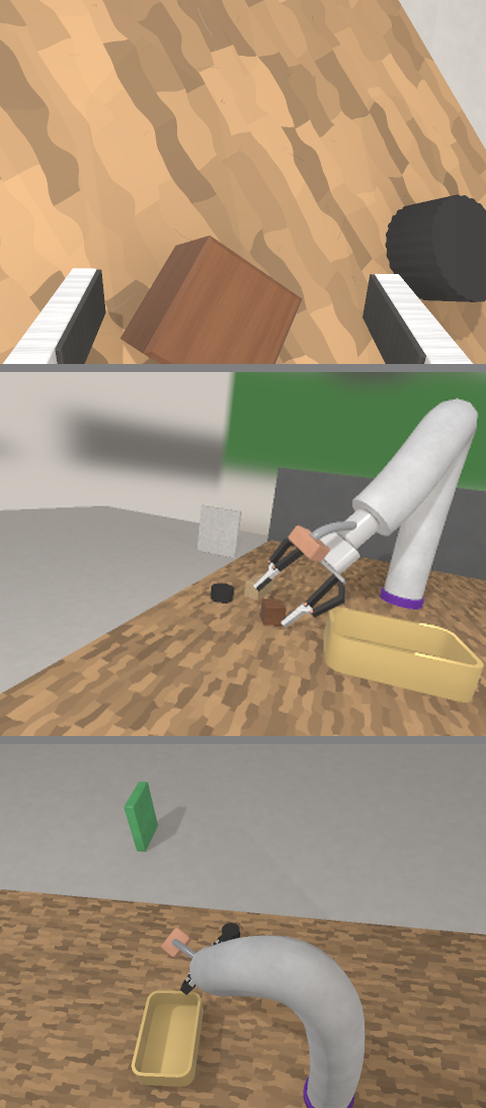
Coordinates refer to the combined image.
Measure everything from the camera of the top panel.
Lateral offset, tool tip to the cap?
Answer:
right by 3.3 inches
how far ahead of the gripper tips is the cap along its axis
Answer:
1.7 inches
